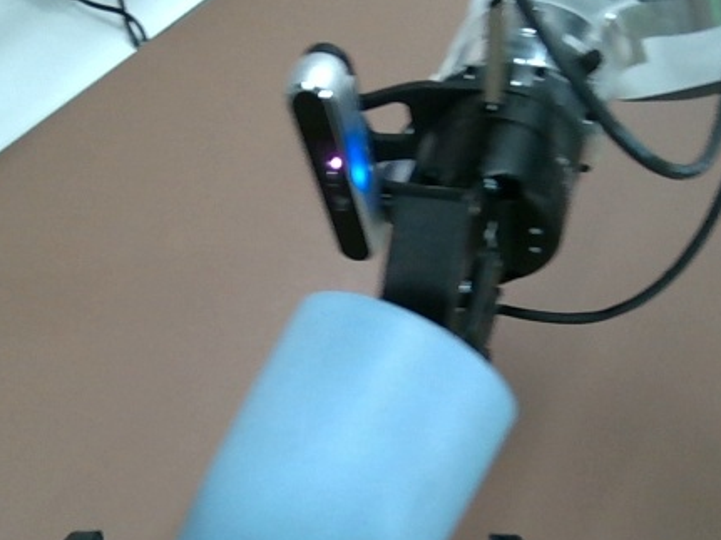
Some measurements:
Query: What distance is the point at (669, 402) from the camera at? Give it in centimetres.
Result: 63.7
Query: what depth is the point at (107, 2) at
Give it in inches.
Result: 30.7
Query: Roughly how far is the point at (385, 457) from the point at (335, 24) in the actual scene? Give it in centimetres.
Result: 72.2
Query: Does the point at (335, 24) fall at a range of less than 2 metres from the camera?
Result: Yep.
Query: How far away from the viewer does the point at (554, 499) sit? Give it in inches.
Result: 22.7
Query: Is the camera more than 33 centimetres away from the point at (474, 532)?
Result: Yep.
